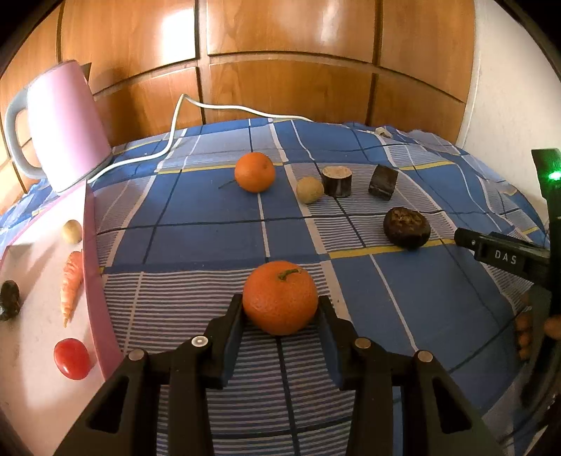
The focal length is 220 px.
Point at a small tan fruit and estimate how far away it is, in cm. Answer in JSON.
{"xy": [308, 187], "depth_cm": 19.3}
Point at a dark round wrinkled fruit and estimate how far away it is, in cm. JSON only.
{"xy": [406, 227], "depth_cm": 15.3}
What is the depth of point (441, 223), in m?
0.190
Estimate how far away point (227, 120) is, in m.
0.404
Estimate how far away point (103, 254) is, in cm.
14.3
